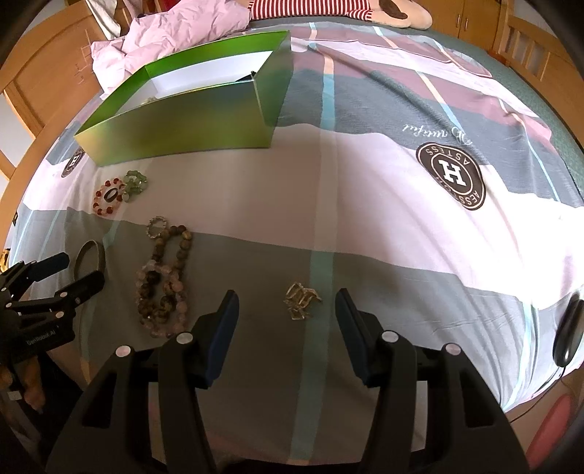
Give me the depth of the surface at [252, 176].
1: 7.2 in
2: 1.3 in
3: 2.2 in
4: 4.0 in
1
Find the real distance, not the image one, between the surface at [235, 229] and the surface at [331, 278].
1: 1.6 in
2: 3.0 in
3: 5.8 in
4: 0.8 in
2
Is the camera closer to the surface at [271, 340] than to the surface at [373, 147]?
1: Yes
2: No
1
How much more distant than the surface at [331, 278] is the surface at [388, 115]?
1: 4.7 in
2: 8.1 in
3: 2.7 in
3
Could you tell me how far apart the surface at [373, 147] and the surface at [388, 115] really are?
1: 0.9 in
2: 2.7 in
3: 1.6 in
2
